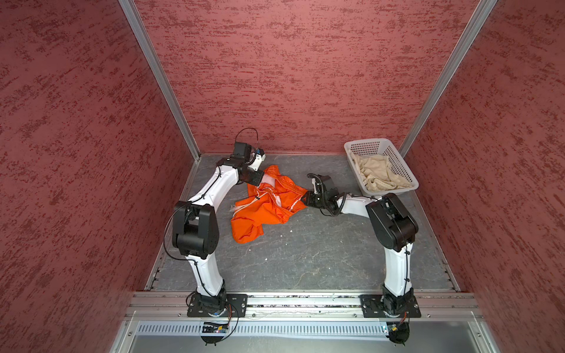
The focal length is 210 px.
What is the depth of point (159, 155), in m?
0.926
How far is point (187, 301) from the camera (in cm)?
75.6
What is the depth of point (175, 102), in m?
0.997
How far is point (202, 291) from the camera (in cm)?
61.3
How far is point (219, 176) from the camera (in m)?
0.607
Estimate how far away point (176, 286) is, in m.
0.799
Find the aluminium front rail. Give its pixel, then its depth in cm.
(260, 304), 76.6 cm
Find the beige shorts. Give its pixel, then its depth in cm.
(375, 171), 110.9 cm
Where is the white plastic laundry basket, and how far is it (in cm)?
(379, 168), 111.2 cm
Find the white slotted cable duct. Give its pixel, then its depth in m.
(144, 329), 0.711 m
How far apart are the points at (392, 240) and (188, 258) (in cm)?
52.1
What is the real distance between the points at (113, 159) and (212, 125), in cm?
51.4
